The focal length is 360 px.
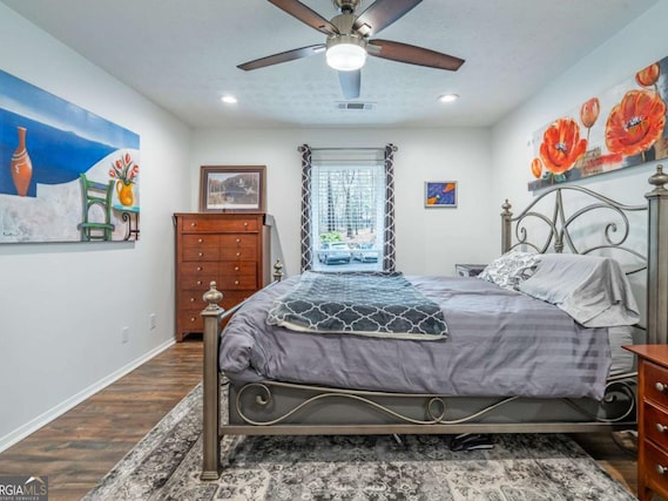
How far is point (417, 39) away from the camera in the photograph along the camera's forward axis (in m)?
2.40

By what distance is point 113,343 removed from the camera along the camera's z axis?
10.1 feet

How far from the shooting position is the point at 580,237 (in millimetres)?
2636

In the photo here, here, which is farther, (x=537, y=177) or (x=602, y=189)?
(x=537, y=177)

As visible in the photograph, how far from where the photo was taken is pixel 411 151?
4370mm

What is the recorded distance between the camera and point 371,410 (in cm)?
177

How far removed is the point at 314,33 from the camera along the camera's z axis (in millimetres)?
2326

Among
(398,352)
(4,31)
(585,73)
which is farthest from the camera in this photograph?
(585,73)

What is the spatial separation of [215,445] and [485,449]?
1.41 meters

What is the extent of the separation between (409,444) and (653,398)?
3.81 feet

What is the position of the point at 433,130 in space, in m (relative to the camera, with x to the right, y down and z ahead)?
(1.23, -1.47, 4.35)

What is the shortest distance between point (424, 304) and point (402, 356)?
0.34 meters

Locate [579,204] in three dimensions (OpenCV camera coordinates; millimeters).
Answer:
(1876, -350, 2659)

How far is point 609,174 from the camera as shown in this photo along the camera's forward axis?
233 centimetres

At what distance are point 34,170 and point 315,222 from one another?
8.89 ft

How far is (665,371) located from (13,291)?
330 centimetres

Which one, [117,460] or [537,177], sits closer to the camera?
[117,460]

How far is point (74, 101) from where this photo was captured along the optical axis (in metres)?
2.64

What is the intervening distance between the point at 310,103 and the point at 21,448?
3332 millimetres

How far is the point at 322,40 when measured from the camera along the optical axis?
244cm

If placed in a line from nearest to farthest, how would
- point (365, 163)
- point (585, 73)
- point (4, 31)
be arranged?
point (4, 31), point (585, 73), point (365, 163)

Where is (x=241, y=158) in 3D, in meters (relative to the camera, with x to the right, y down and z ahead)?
(-1.13, -1.12, 4.45)

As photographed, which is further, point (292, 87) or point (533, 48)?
point (292, 87)
